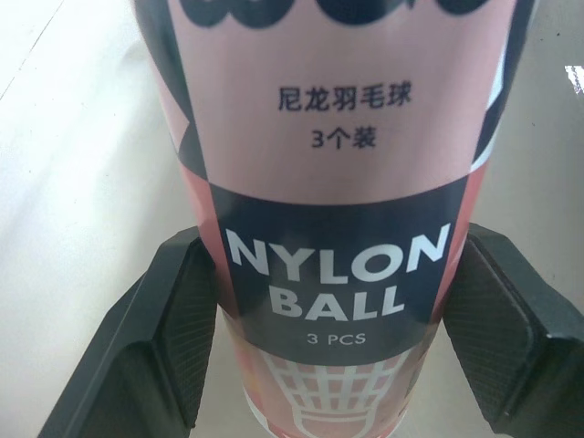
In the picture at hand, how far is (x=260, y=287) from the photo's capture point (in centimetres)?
6.4

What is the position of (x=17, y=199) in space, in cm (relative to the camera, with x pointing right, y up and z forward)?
(-15.5, 1.1, 19.9)

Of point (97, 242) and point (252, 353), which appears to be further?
point (97, 242)

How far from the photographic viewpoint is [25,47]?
27.3 centimetres

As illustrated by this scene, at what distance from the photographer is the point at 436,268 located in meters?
0.06

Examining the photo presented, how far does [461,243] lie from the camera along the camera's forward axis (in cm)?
6.6

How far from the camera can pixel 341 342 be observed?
0.07 metres

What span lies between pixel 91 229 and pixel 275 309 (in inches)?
5.88

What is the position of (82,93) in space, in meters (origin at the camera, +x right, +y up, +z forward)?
(-0.139, 0.083, 0.234)

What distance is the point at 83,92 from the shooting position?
0.768ft

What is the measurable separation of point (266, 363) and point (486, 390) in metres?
0.04

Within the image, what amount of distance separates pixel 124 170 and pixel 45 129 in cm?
7.9

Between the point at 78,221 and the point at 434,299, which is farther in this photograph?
the point at 78,221

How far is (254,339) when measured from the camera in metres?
0.07

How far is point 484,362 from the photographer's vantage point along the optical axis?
0.218 ft

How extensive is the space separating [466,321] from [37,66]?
0.32 meters

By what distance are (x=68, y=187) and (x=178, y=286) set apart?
0.17m

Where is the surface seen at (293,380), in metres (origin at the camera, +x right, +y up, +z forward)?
(0.000, -0.035, 0.077)

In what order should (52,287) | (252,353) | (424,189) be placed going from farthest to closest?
1. (52,287)
2. (252,353)
3. (424,189)

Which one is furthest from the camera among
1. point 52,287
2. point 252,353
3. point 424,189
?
point 52,287

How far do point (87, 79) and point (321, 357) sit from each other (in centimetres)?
25.5

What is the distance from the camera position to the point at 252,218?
5.7cm

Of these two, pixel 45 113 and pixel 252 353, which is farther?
pixel 45 113
